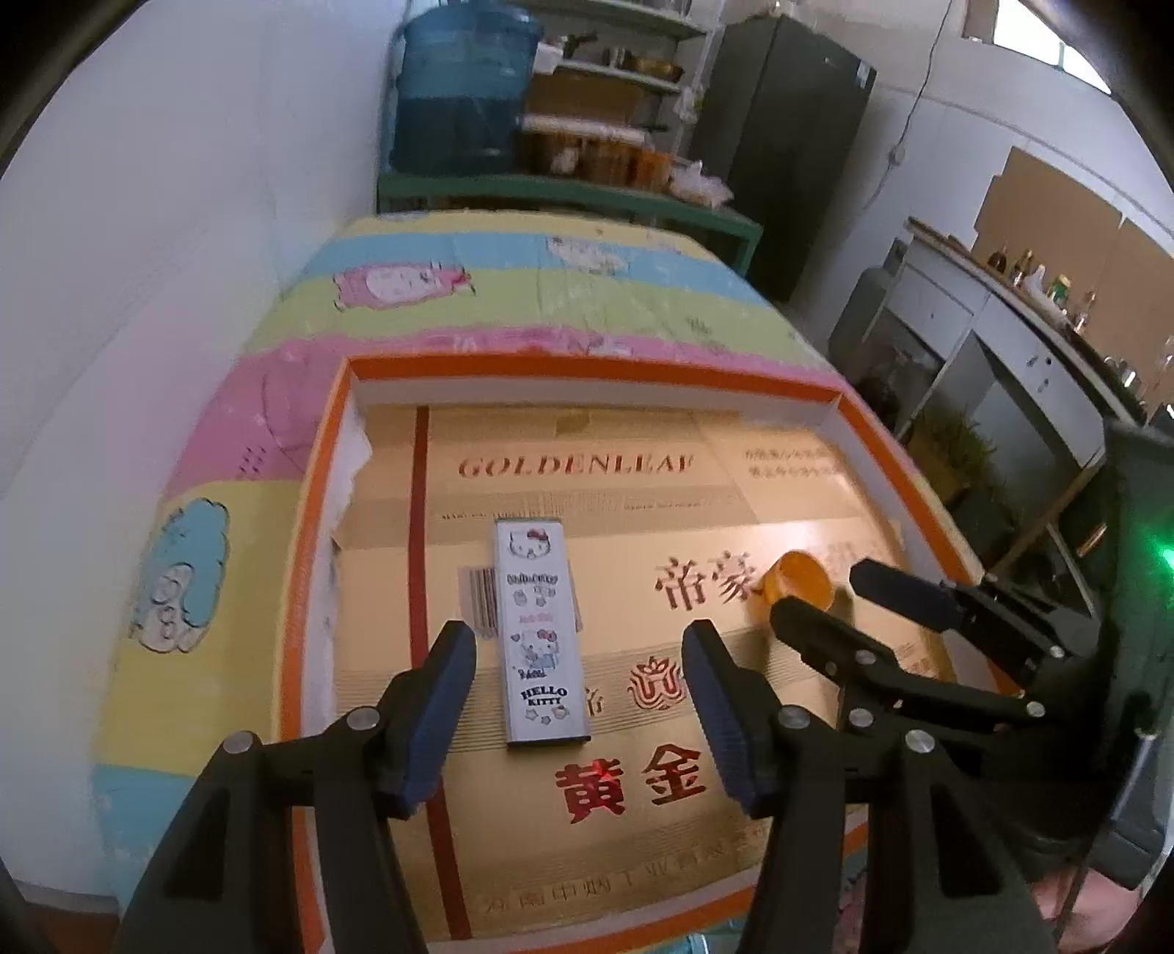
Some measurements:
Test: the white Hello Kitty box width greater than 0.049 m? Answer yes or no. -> No.
